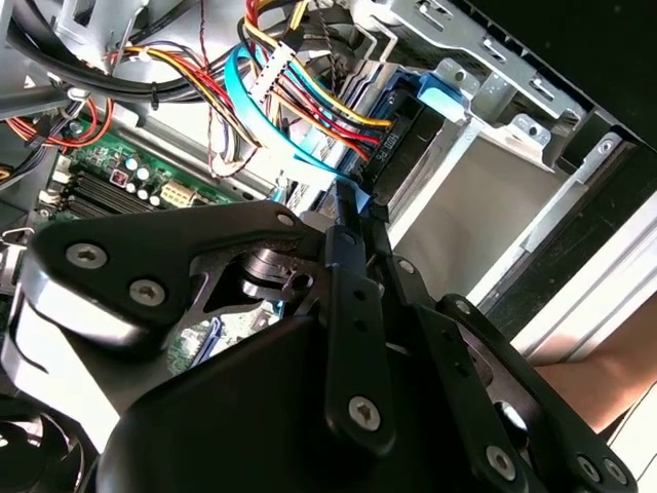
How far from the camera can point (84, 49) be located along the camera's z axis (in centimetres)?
22.3

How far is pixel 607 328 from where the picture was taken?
400 mm

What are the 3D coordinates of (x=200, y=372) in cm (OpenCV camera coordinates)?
(-2.1, 2.1, 6.8)

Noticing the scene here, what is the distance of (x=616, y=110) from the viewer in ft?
0.44

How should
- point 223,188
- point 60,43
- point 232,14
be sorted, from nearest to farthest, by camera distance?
point 60,43
point 232,14
point 223,188

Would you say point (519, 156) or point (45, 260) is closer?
point (45, 260)

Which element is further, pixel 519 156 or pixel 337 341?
pixel 519 156

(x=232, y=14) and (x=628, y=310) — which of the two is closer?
(x=232, y=14)

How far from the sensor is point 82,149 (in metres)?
0.29

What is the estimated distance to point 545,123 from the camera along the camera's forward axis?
0.508 feet

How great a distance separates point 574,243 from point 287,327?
12.7 cm

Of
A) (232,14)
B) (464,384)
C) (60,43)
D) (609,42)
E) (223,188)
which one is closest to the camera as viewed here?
(464,384)

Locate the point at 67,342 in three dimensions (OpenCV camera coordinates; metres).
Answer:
(-0.043, 0.016, 0.067)

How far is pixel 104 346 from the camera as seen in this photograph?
68 mm

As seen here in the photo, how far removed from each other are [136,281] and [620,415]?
20.19 inches

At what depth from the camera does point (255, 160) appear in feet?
1.01

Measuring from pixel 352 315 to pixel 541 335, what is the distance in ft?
1.25

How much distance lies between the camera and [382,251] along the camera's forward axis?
12.8cm

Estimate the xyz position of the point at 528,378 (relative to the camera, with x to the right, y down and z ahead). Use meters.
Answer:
(0.050, 0.034, 0.101)

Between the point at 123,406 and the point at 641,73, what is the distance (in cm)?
17.0

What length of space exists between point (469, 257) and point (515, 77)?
0.11m

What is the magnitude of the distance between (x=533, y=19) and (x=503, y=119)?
0.04m

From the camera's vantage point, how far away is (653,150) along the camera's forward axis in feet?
0.46
